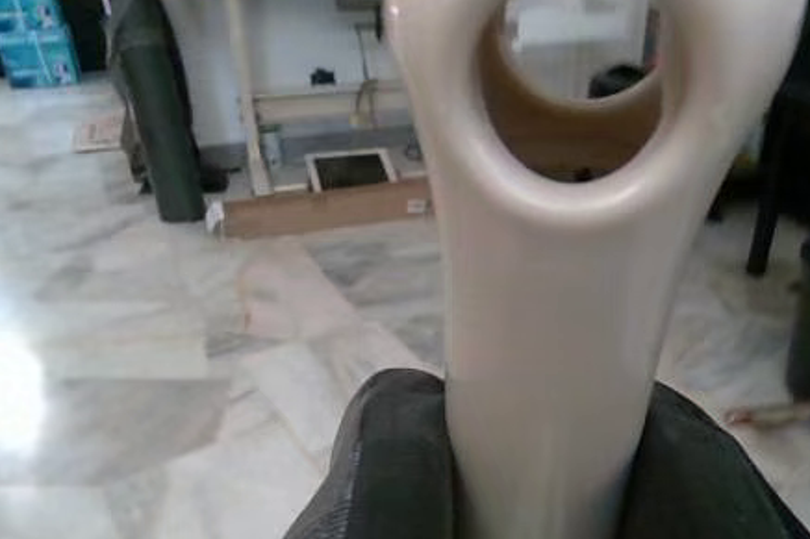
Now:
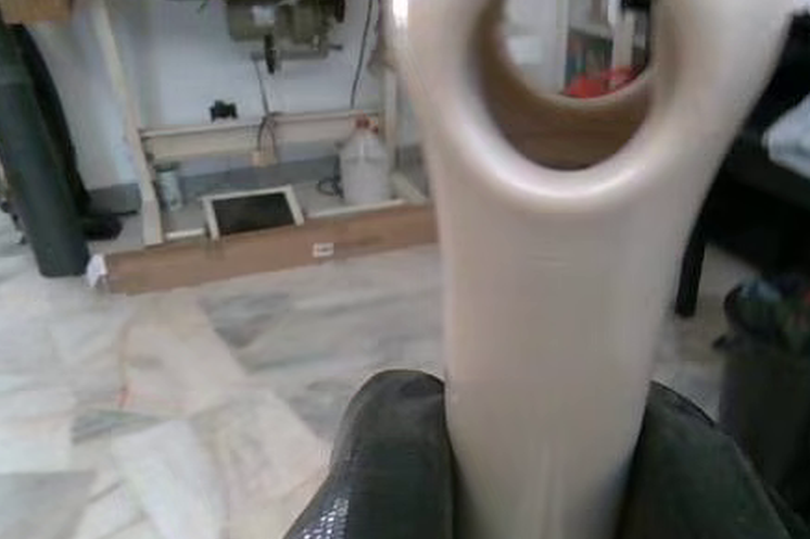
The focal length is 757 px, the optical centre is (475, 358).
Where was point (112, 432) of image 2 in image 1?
[240, 350]
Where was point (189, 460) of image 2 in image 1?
[312, 374]
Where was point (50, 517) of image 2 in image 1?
[197, 413]
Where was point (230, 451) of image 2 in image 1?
[347, 369]
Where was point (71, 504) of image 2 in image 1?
[213, 404]
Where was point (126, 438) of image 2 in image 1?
[255, 354]
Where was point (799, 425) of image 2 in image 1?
out of view
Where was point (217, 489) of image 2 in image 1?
[339, 398]
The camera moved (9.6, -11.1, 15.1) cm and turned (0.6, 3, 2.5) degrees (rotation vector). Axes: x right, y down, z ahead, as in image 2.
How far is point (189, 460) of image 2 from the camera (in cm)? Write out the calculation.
Same point in image 1: (312, 374)
Lens distortion: small
With the camera's turn undone = (312, 374) rotated by (-0.6, -3, -2.5) degrees = (271, 390)
Parallax in x = 271 − 189 = 82 px
Pixels from centre = 271 − 475 = -204 px
Depth = (focal length × move right − pixels from centre × move ahead) ÷ parallax = (757 × 9.6 − (-204) × 15.1) ÷ 82 = (7267.2 − (-3080.4)) ÷ 82 = 10347.6 ÷ 82 = 126.2 cm
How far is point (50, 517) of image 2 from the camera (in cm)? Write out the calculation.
Same point in image 1: (197, 413)
Lens distortion: small
With the camera's turn undone = (197, 413) rotated by (-0.6, -3, -2.5) degrees = (154, 435)
Parallax in x = 154 − 50 = 104 px
Pixels from centre = 154 − 475 = -321 px
Depth = (focal length × move right − pixels from centre × move ahead) ÷ parallax = (757 × 9.6 − (-321) × 15.1) ÷ 104 = (7267.2 − (-4847.1)) ÷ 104 = 12114.3 ÷ 104 = 116.5 cm
